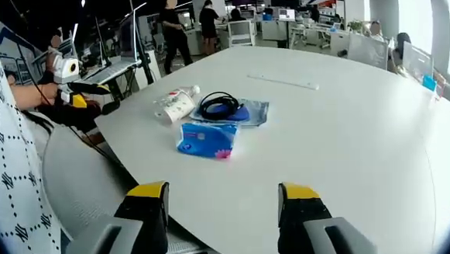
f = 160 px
I need the width of the blue packet seen at [204, 140]. Use inches. -> 3 inches
